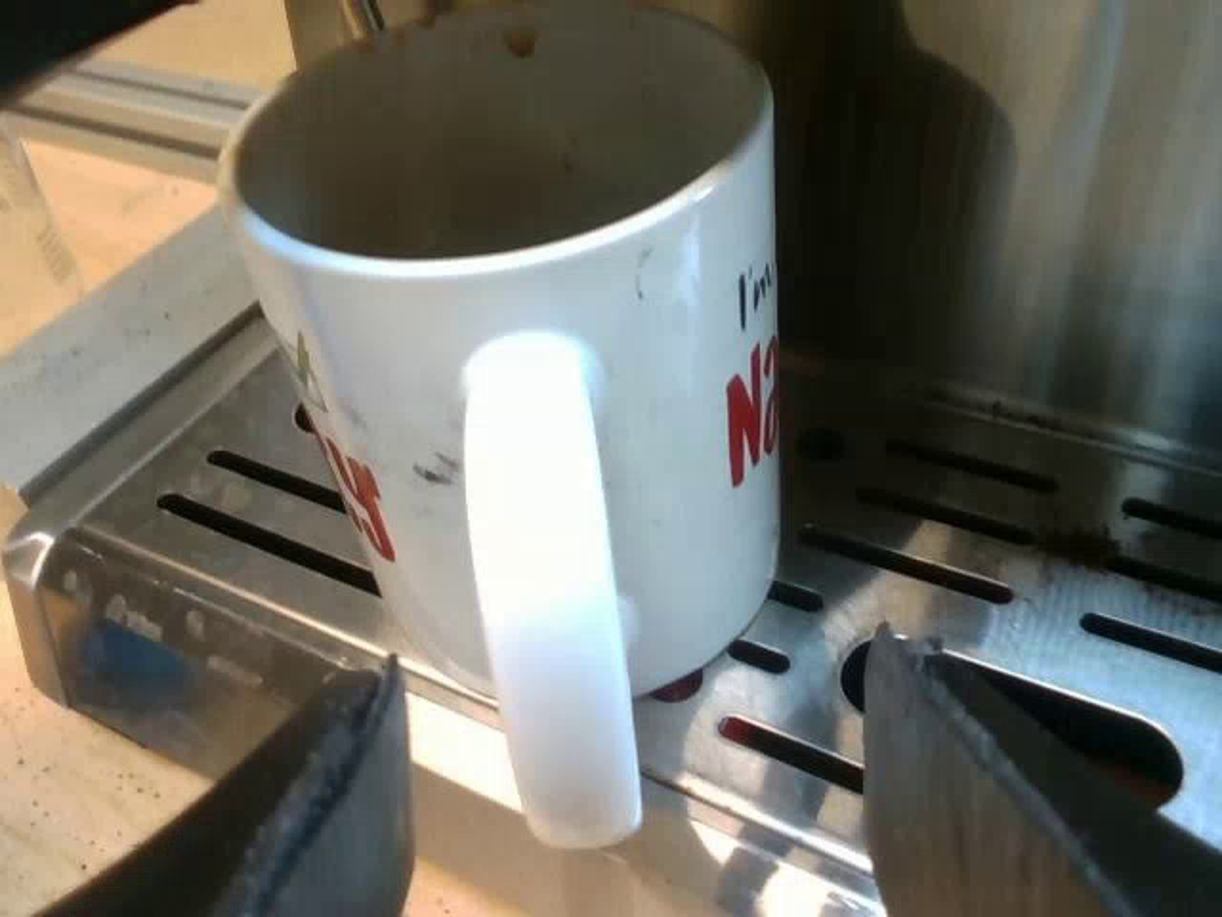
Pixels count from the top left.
The true width of the loop handle is 1.7 centimeters.
Measured along its longest side, the loop handle is about 6.8 centimeters.
The estimated depth of the espresso machine from the camera is 22.1 centimeters.
The loop handle lies at roughly 13.9 centimeters from the camera.
